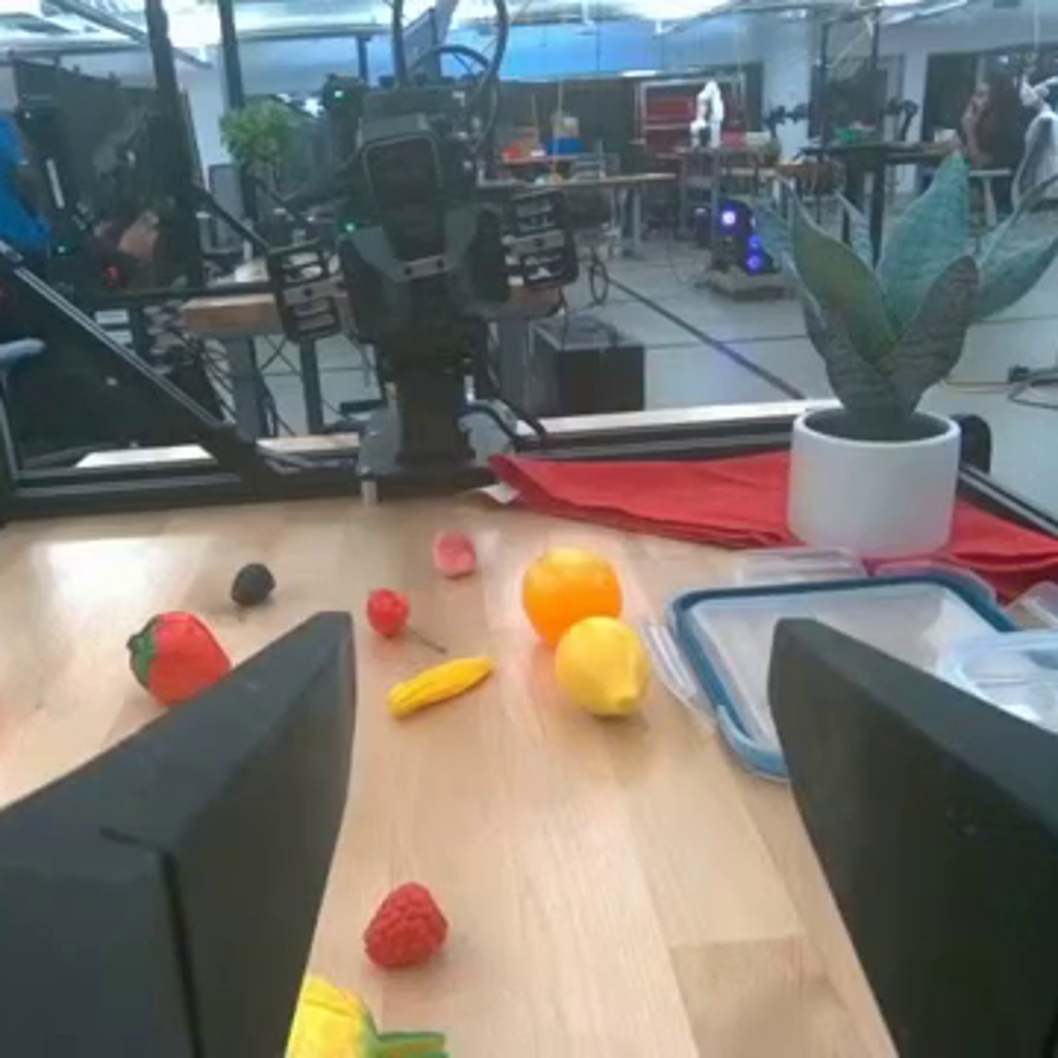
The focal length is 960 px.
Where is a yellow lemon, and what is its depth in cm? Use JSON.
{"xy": [603, 665], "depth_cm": 42.9}
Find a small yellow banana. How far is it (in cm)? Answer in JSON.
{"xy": [459, 674], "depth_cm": 47.3}
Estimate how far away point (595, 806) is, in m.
0.385
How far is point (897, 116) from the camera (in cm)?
416.5
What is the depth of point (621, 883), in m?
0.341
